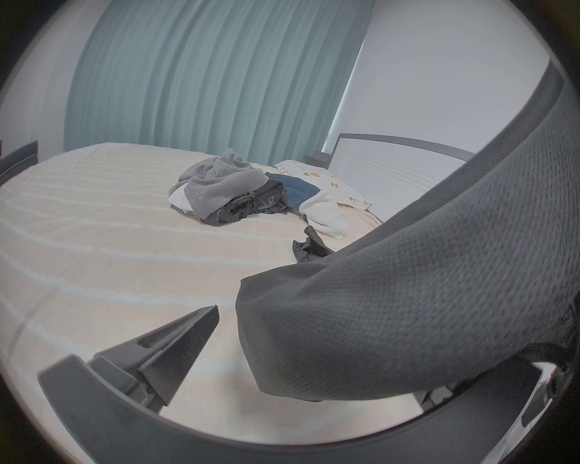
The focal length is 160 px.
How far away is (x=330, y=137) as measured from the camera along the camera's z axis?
1.38 meters

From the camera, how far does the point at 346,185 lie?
80.1cm

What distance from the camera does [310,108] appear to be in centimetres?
128.9

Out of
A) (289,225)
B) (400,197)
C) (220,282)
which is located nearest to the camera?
(220,282)

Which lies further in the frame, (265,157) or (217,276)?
(265,157)

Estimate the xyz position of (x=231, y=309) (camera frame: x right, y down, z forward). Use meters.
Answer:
(-0.070, 0.095, 0.173)

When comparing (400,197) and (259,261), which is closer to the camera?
(259,261)

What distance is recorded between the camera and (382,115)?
750 mm

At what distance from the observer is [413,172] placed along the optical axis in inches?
21.57

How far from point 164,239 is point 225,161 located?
21.7 centimetres

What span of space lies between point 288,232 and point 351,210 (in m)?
0.51

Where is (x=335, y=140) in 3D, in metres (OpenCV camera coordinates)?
(0.421, -0.825, 1.276)

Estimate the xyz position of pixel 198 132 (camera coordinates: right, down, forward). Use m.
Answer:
(-0.840, -0.913, 1.171)

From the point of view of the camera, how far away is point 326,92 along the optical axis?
120.8cm

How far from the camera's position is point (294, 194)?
453mm

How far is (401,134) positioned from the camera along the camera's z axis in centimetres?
62.2

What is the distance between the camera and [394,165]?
652mm

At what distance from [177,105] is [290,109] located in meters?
1.05

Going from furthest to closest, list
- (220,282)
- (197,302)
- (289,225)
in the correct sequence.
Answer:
(289,225) > (220,282) > (197,302)

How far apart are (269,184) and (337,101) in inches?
60.90

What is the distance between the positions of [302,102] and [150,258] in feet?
5.56

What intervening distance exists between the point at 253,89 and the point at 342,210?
4.381 feet

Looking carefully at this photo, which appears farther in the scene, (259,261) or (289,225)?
(289,225)
